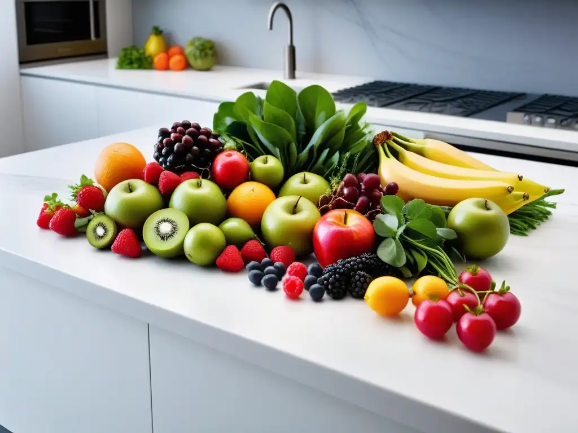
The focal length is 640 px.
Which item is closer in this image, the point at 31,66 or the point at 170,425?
the point at 170,425

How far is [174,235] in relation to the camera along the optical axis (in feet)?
3.63

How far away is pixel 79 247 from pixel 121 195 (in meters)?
0.13

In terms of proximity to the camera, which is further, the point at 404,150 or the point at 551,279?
the point at 404,150

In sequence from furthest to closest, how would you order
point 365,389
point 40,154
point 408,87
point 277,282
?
point 408,87 > point 40,154 > point 277,282 > point 365,389

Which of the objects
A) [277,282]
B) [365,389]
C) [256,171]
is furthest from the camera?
[256,171]

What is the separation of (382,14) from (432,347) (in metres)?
2.61

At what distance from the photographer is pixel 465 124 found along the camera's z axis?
2.30 m

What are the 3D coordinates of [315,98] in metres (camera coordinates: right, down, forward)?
(0.06, -0.25, 1.38)

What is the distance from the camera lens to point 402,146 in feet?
4.62

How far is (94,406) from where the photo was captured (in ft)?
3.79

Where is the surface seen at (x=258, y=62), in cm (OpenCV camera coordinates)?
(-17, -87, 366)

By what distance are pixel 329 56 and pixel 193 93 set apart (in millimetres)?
883

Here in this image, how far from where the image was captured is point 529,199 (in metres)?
1.28

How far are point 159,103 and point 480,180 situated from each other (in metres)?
2.03

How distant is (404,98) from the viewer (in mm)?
2719

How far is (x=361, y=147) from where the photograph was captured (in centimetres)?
133

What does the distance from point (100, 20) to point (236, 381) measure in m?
3.42

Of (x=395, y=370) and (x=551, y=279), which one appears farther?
(x=551, y=279)

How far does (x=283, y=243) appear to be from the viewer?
3.64ft

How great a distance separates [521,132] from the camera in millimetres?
2193

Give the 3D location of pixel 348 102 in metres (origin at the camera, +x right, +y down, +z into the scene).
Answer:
(0.25, -0.47, 2.66)

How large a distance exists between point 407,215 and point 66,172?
941 millimetres
